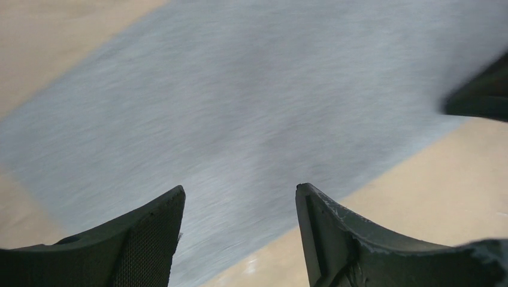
What's the straight-line gap from fingertip to the napkin @ <239, 101>?
a. 122 millimetres b. 438 millimetres c. 231 millimetres d. 64 millimetres
Answer:
a
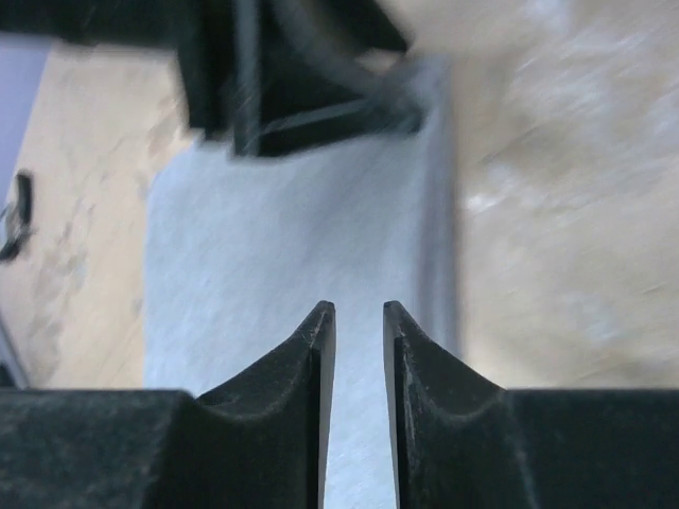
What's the straight-line gap from fingertip to the napkin @ <255, 244>?
a. 155 millimetres b. 58 millimetres c. 35 millimetres d. 95 millimetres
Answer:
a
